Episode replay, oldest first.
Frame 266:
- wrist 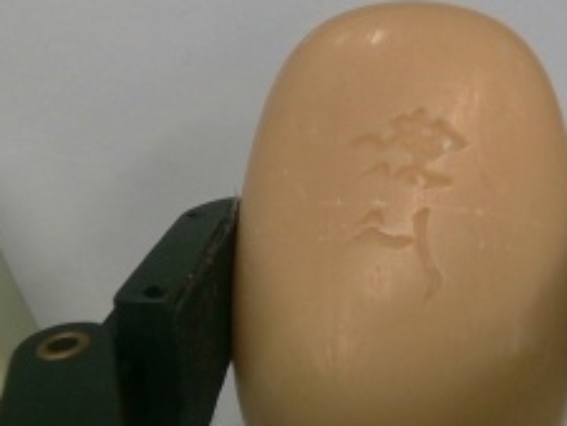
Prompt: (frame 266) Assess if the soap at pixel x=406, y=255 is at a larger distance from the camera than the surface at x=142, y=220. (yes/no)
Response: no

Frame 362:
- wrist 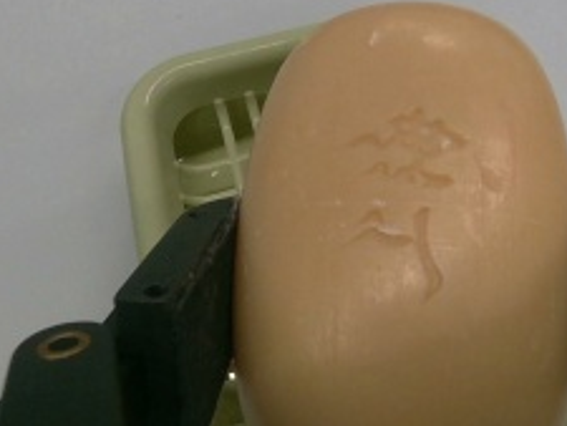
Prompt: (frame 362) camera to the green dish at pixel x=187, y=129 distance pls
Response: 15.6 cm or so.

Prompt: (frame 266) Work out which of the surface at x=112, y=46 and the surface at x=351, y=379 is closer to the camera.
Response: Closer: the surface at x=351, y=379

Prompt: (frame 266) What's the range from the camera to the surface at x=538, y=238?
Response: 7.6 cm from the camera.

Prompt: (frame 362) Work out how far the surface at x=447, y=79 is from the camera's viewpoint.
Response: I'd estimate 8.3 cm.

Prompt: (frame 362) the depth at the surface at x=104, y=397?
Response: That's 6.0 cm.

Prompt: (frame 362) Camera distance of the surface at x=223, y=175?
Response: I'd say 15.3 cm.

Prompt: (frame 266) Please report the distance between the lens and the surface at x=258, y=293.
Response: Around 8.2 cm.

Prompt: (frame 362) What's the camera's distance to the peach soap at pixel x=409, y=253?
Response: Estimated at 7.4 cm.

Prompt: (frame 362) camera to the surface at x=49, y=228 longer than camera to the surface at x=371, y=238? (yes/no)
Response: yes

